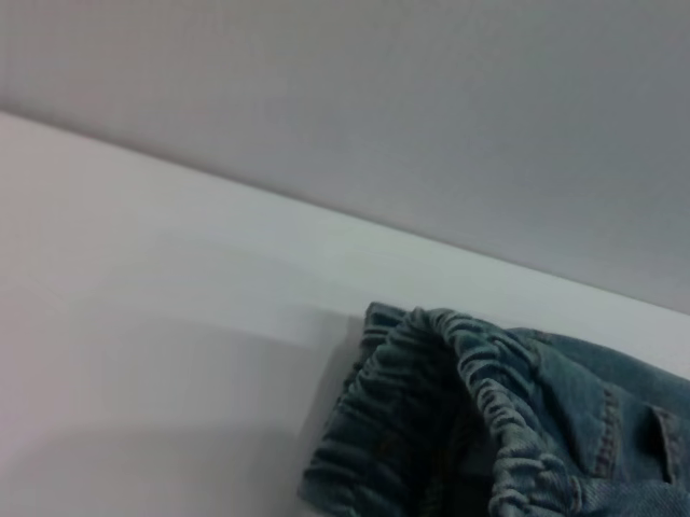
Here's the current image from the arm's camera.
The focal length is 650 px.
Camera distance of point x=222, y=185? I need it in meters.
0.336
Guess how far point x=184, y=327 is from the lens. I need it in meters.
0.278
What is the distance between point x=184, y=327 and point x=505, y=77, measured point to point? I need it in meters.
0.172
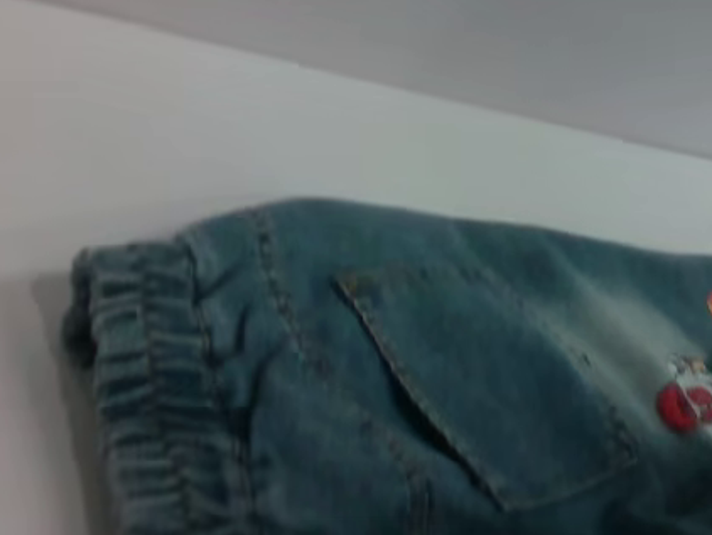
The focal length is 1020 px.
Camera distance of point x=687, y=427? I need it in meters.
0.516
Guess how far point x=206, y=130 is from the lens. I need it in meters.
0.457
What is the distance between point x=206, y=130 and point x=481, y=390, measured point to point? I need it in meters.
0.166
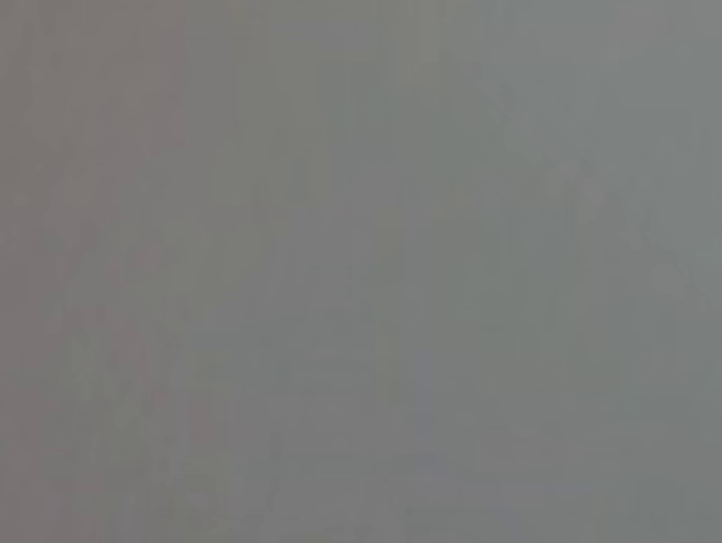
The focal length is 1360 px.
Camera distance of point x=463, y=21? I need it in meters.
0.276
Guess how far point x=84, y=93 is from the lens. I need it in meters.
0.271
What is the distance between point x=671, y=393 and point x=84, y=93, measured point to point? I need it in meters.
0.137
